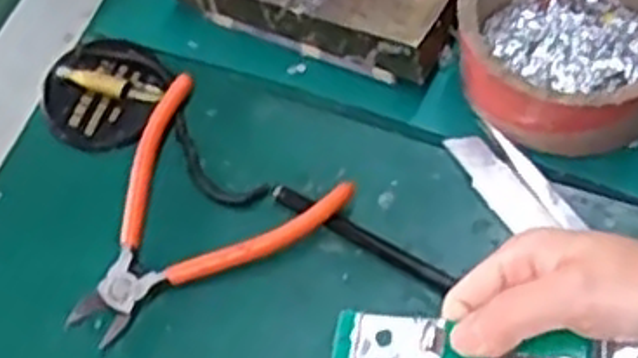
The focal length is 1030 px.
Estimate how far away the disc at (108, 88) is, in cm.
58.0
